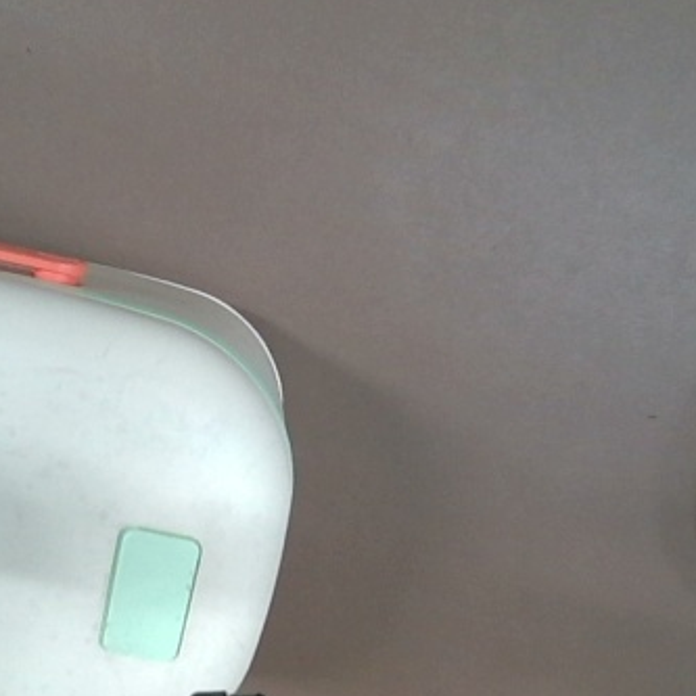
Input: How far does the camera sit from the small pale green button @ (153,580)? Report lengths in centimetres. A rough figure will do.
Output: 25 centimetres.
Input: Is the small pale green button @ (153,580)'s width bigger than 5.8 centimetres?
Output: No.
